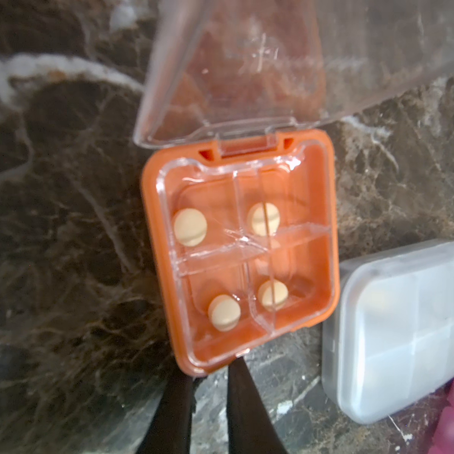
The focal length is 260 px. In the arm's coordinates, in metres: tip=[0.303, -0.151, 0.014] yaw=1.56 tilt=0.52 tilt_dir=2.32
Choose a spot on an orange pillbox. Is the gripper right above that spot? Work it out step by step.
Orange pillbox: pixel (238, 252)
Where the gripper would land: (203, 361)
Gap right in the image ≈ 0.009 m
Gap up in the image ≈ 0.043 m
Image right, in the arm's axes = (cos(yaw), sin(yaw)) = (cos(1.56), sin(1.56)) = (0.011, 1.000)
Image up, in the arm's axes = (-sin(yaw), cos(yaw)) = (-1.000, 0.011)
Move = gap right × image right + gap up × image up = 0.009 × (0.011, 1.000) + 0.043 × (-1.000, 0.011) = (-0.043, 0.009) m
New position = tip + move = (0.303, -0.151) + (-0.043, 0.009) = (0.260, -0.142) m
Distance to move = √((-0.043)² + 0.009²) = 0.044 m
Lined up (within 0.02 m)? 0.044 ≥ 0.02, so no
